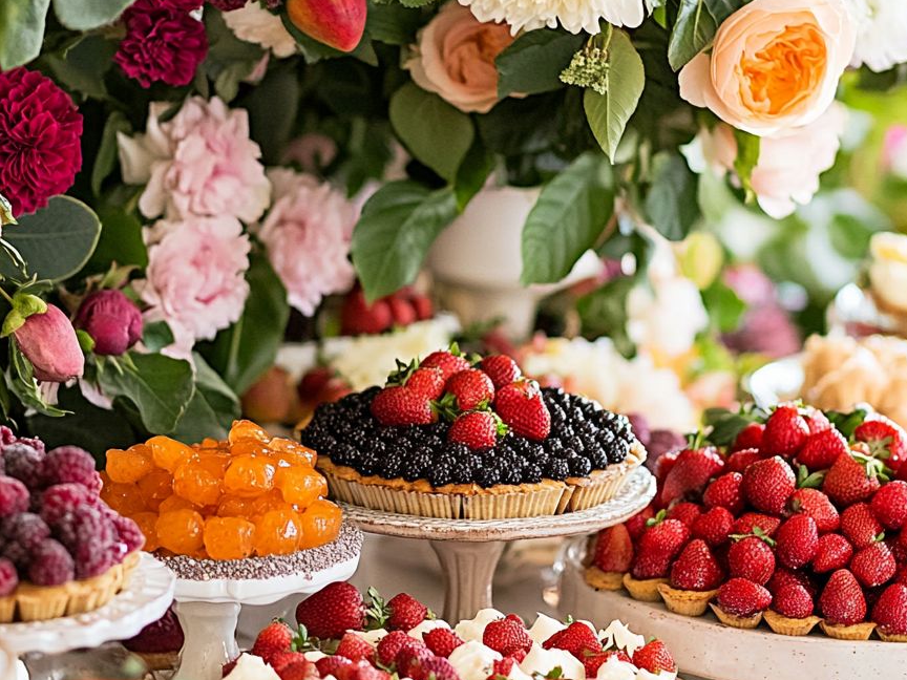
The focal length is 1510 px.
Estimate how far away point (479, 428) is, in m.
1.234
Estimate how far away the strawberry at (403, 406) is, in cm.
126.6
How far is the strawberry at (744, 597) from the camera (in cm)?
125.0
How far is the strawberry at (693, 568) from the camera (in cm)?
128.9
